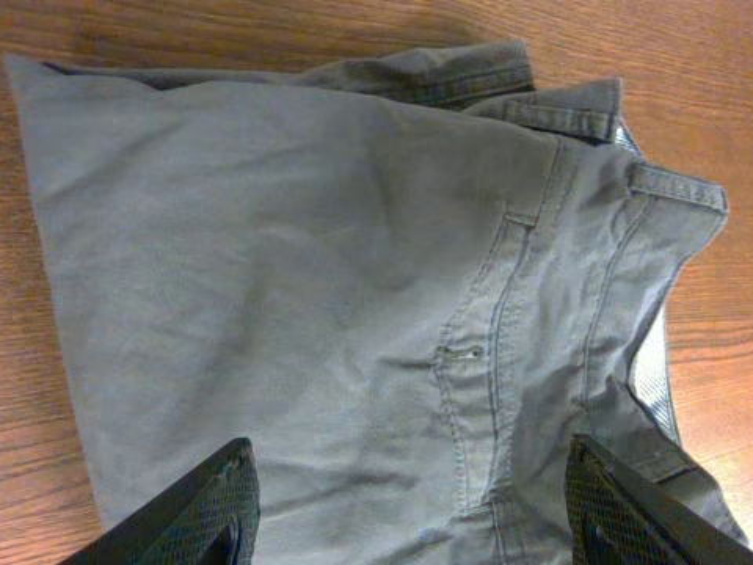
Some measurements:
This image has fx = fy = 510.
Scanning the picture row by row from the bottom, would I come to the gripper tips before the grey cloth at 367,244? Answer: Yes
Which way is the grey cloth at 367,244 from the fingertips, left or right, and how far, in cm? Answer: 1.9 cm to the left
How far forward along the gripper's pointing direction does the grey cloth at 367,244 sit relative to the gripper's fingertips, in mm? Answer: Approx. 123 mm
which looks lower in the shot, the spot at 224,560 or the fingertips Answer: The spot at 224,560
